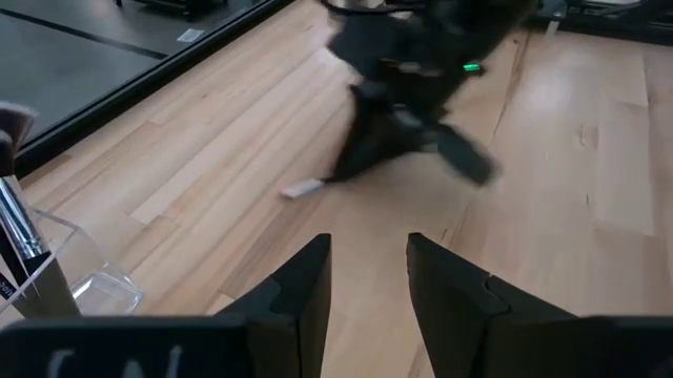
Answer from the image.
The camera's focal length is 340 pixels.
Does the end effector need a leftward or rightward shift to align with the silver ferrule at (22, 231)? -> Hmm, left.
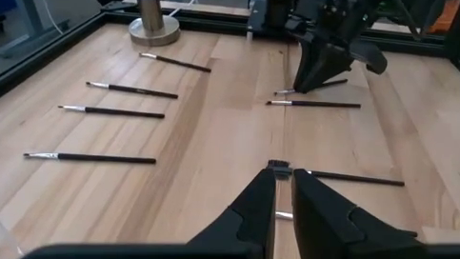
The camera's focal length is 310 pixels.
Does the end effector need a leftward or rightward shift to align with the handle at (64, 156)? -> Hmm, left.
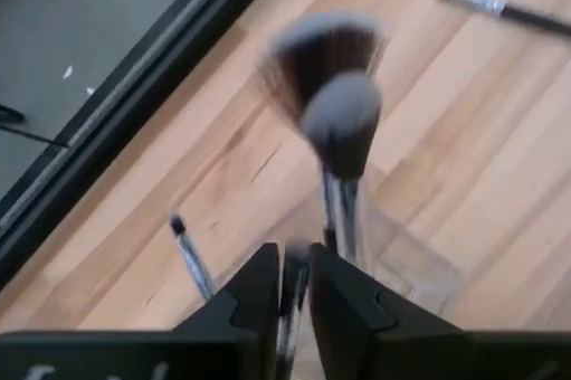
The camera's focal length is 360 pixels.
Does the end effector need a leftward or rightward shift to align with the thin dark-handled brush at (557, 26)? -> Hmm, right.
